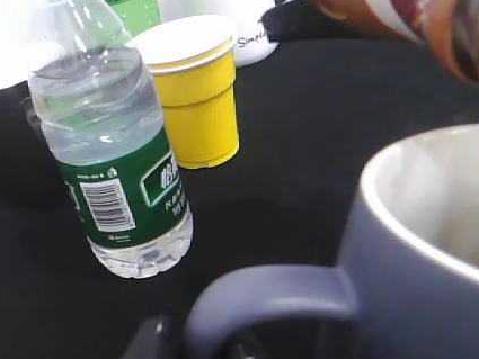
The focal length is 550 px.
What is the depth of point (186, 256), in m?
0.307
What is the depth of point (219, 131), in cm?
36.7
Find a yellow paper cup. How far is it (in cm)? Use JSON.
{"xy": [187, 56], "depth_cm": 33.2}
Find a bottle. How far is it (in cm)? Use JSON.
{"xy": [99, 113], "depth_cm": 24.9}
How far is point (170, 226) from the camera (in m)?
0.291
